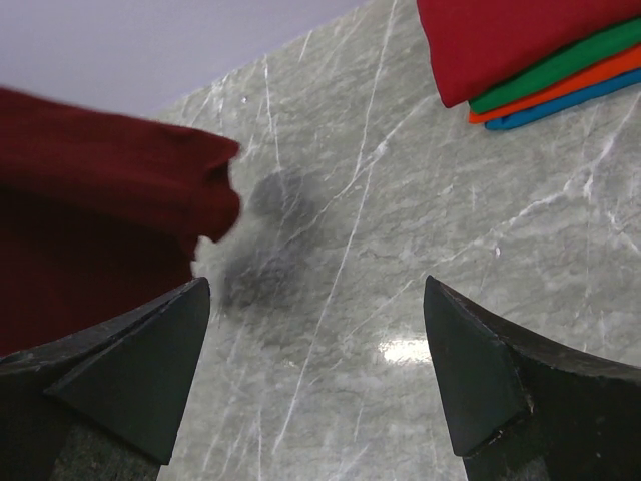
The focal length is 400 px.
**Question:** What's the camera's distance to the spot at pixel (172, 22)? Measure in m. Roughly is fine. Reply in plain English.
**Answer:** The range from the camera to the spot at pixel (172, 22) is 0.62 metres.

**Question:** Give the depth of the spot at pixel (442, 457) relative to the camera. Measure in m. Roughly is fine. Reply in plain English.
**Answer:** From the lens, the spot at pixel (442, 457) is about 0.32 metres away.

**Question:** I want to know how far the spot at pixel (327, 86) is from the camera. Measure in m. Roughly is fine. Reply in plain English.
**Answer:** The estimated depth of the spot at pixel (327, 86) from the camera is 0.55 metres.

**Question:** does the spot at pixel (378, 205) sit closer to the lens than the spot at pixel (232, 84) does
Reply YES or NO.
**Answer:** YES

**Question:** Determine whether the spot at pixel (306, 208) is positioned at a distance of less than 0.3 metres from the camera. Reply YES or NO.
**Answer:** NO

